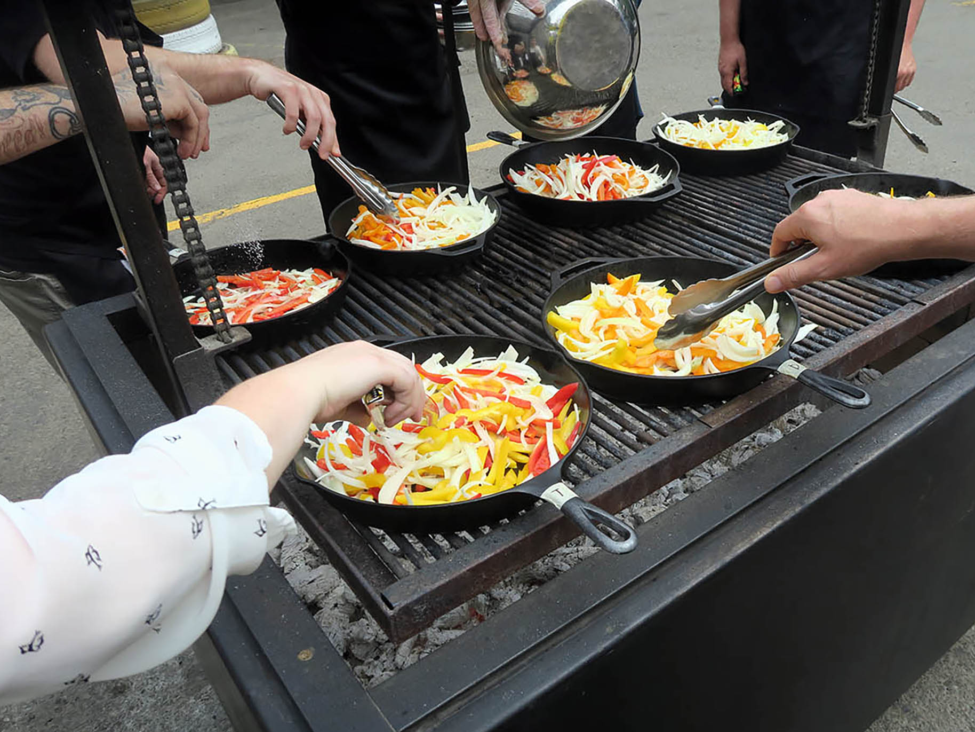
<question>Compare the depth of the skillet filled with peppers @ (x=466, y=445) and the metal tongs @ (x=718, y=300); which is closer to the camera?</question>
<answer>The skillet filled with peppers, I think.</answer>
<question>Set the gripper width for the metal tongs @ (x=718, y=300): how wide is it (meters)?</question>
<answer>It measures about 0.047 meters.</answer>
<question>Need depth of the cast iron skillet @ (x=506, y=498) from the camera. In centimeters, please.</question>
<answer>It's roughly 92.7 centimeters from the lens.</answer>
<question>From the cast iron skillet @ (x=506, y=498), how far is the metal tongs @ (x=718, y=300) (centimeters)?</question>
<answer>I get 39.6 centimeters.</answer>
